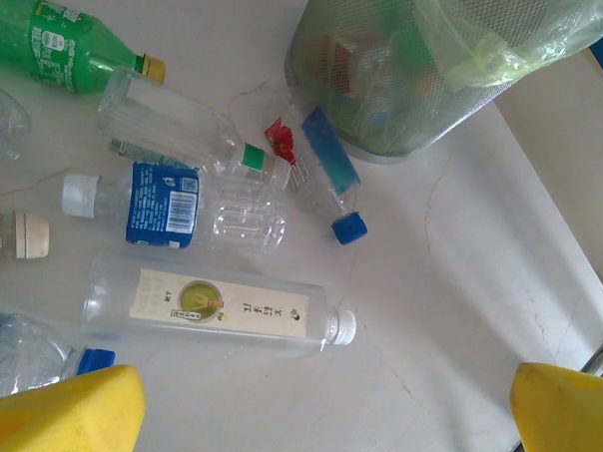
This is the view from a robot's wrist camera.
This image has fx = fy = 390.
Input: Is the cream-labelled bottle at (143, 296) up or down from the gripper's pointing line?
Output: down
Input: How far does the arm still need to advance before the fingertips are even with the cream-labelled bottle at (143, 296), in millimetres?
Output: about 142 millimetres
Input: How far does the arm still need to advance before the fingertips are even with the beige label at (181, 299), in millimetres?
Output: about 150 millimetres
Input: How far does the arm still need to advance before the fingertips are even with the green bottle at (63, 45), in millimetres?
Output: about 256 millimetres
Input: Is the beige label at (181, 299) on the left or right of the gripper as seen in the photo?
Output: left
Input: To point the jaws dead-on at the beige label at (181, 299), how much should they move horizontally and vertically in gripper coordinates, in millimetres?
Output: left 96 millimetres; down 79 millimetres
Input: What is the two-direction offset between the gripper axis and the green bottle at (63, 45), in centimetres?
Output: left 19.6 centimetres; up 7.7 centimetres
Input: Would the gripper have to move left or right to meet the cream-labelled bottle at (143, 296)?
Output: left
